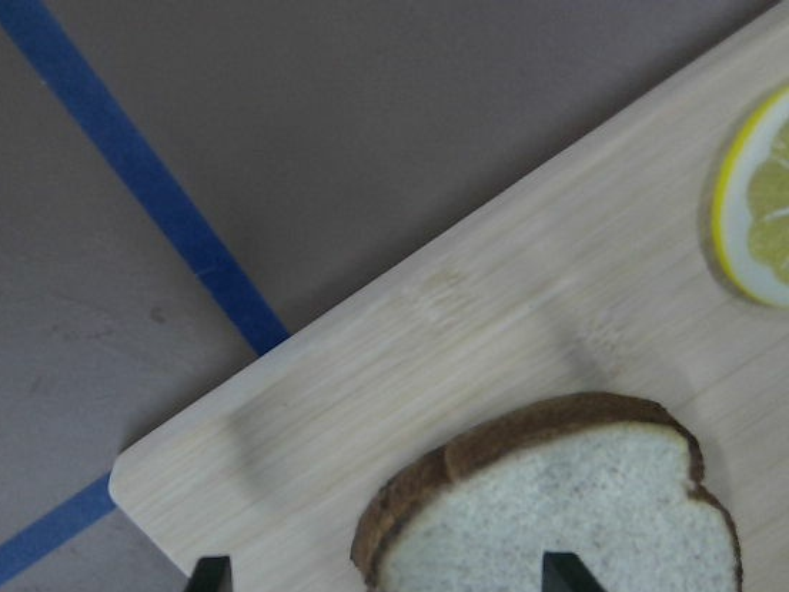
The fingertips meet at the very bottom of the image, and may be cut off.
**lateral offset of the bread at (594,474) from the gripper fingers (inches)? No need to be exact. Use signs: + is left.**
-2

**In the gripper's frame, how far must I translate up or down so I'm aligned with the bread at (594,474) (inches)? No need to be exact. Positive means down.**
-1

